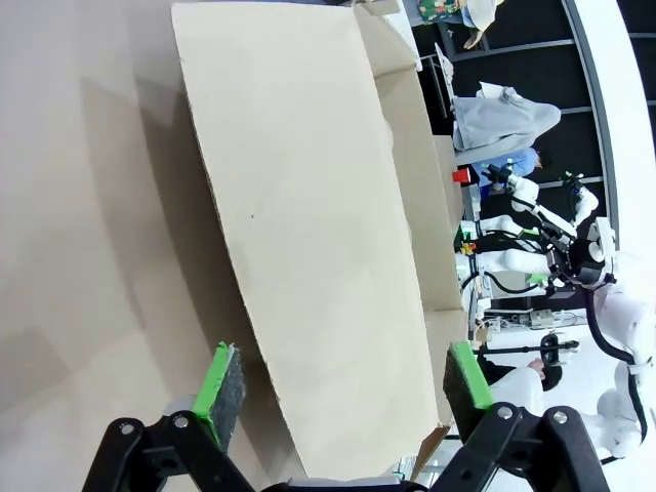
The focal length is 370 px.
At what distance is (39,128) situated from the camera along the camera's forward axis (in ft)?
0.42

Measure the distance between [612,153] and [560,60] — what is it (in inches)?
47.64

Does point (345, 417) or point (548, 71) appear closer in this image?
point (345, 417)

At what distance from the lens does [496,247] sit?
2.07m

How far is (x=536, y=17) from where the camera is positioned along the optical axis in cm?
310.4

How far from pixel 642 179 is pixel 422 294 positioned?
450.5 cm

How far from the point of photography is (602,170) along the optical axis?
3.44 m

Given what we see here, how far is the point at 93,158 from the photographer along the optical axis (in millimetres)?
156

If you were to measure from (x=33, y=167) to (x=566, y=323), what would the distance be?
5.31m

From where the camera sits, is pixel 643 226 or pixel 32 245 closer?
pixel 32 245

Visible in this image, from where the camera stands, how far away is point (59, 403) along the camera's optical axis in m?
0.12

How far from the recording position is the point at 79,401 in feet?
0.44

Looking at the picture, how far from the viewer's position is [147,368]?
172 millimetres

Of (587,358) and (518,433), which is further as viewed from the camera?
(587,358)

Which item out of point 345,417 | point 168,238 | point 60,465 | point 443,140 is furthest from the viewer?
point 443,140

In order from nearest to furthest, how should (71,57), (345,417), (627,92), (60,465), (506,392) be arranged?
(60,465)
(71,57)
(345,417)
(506,392)
(627,92)

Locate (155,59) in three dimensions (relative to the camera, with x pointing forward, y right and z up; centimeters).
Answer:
(19.2, -10.6, 11.9)

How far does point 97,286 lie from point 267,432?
0.16 m

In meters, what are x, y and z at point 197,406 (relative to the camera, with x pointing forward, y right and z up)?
(0.100, -0.039, -0.046)

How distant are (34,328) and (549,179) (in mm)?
4690

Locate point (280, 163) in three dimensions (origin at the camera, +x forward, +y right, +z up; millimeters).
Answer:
(190, -25, 46)

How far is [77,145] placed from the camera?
0.15m

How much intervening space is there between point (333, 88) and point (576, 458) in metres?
0.22
